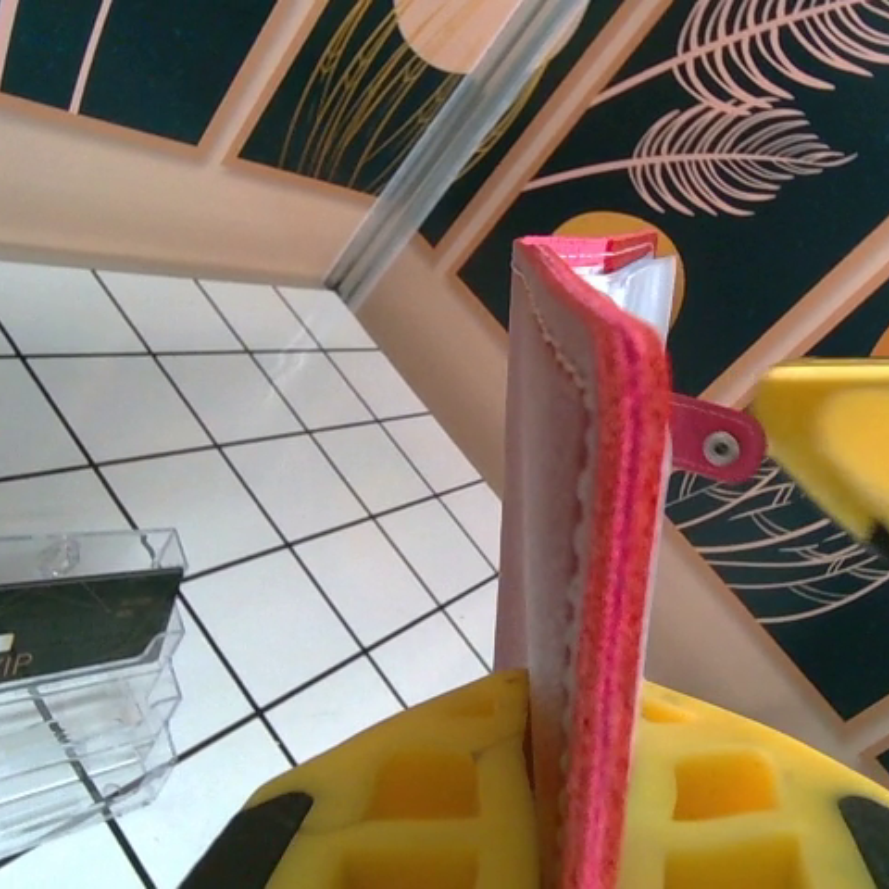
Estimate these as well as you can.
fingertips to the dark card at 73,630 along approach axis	18.7 cm
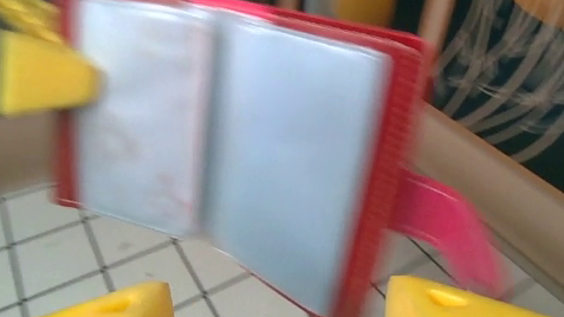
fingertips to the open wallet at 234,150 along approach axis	8.7 cm
